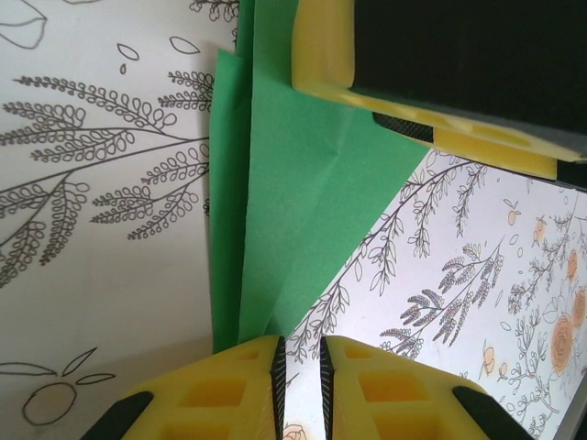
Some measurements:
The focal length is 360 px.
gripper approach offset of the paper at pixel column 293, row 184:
0.022 m
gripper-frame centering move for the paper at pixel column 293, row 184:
left 0.003 m, then up 0.038 m
